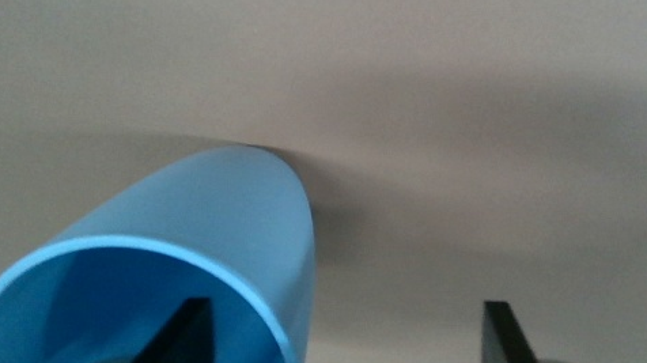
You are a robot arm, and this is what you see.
**How far would the fingers have to move in a straight line to touch the blue cup? (Unit: inches)**
2.3 in.

